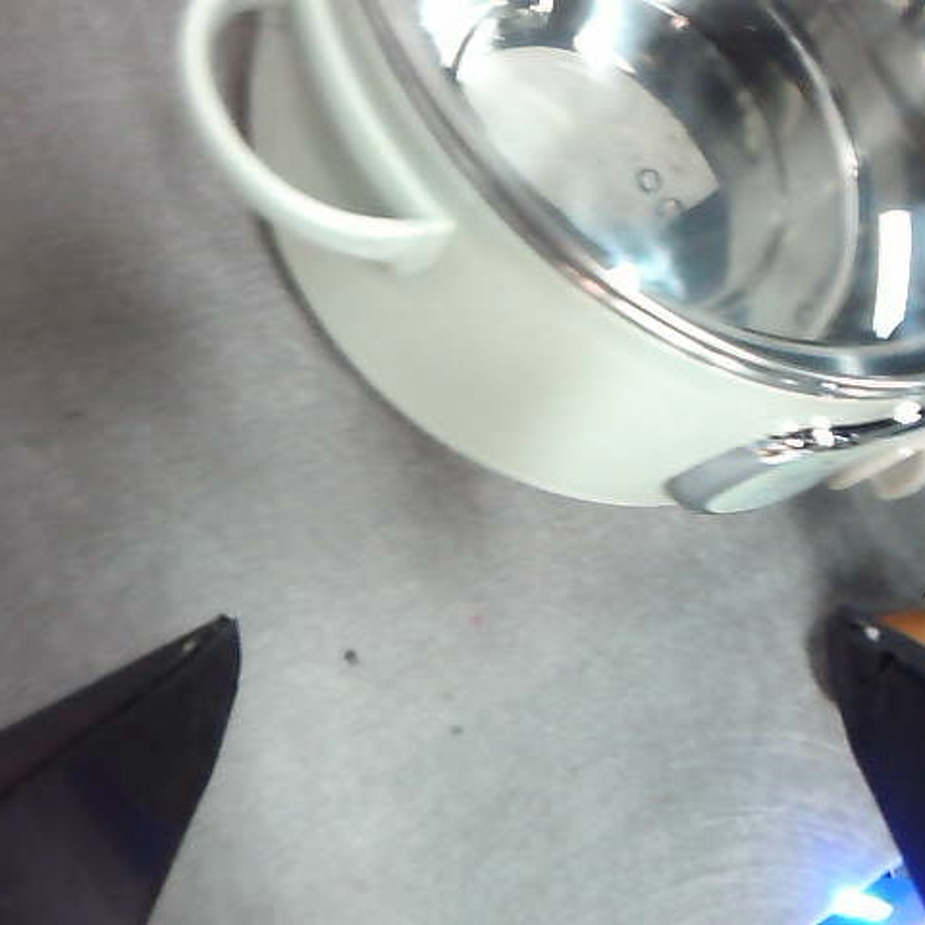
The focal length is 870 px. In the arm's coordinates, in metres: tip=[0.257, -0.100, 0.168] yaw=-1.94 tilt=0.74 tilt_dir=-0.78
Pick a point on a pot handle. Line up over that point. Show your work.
Pot handle: pixel (407, 245)
Spot straight below the gripper: (363, 697)
Error right in the image ≈ -0.014 m (measured in the arm's xy plane; from this camera angle, the point appears right of the landing spot)
Error up in the image ≈ 0.089 m
Image right, in the arm's axes = (cos(yaw), sin(yaw)) = (cos(-1.94), sin(-1.94)) = (-0.361, -0.933)
Image up, in the arm's axes = (-sin(yaw), cos(yaw)) = (0.933, -0.361)
Move = error right × image right + error up × image up = -0.014 × (-0.361, -0.933) + 0.089 × (0.933, -0.361) = (0.088, -0.019) m
New position = tip + move = (0.257, -0.100) + (0.088, -0.019) = (0.345, -0.119) m
Length of the move = √(0.088² + (-0.019)²) = 0.090 m
Already lined up (within 0.02 m)? 0.090 ≥ 0.02, so no
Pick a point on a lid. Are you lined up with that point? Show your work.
Lid: pixel (839, 193)
Spot straight below the gripper: (363, 697)
Error right in the image ≈ 0.161 m
Error up in the image ≈ 0.183 m
Image right, in the arm's axes = (cos(yaw), sin(yaw)) = (cos(-1.94), sin(-1.94)) = (-0.361, -0.933)
Image up, in the arm's axes = (-sin(yaw), cos(yaw)) = (0.933, -0.361)
Move = error right × image right + error up × image up = 0.161 × (-0.361, -0.933) + 0.183 × (0.933, -0.361) = (0.113, -0.216) m
New position = tip + move = (0.257, -0.100) + (0.113, -0.216) = (0.370, -0.316) m
Length of the move = √(0.113² + (-0.216)²) = 0.244 m
Lined up (within 0.02 m)? 0.244 ≥ 0.02, so no
